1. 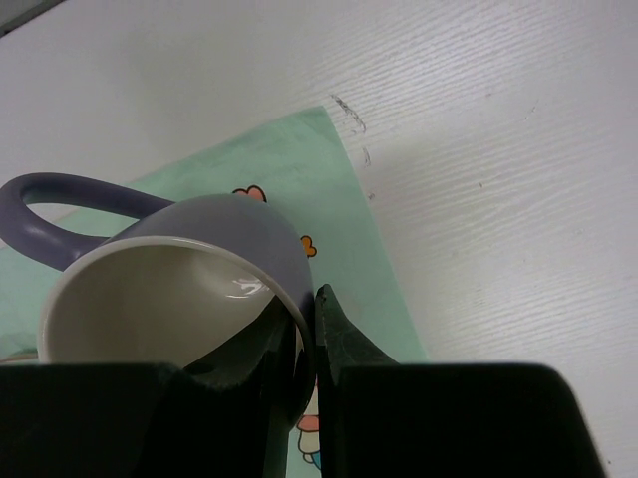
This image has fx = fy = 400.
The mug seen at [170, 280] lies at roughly 6.7 inches from the camera.
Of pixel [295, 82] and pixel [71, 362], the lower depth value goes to pixel [71, 362].
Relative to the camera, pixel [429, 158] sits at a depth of 8.9 inches.
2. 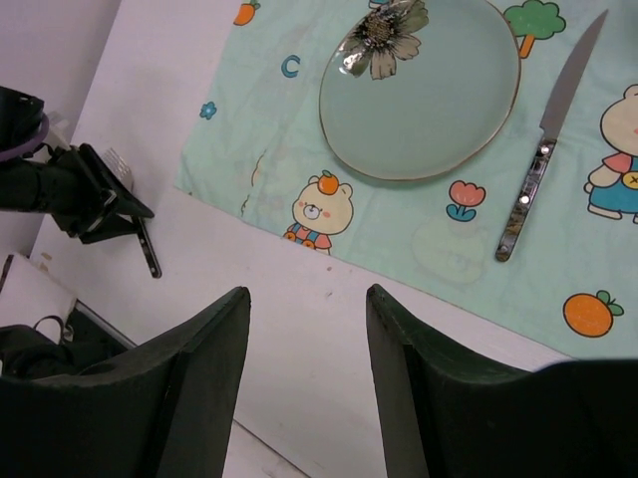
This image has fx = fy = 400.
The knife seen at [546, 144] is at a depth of 13.5 inches.
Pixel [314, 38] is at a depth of 18.3 inches.
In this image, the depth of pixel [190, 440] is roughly 3.2 inches.
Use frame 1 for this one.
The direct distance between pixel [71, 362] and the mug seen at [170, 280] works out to 2.1 inches.
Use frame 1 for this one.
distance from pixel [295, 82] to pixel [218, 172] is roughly 2.8 inches
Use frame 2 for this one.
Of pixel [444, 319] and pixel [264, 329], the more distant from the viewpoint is pixel [264, 329].
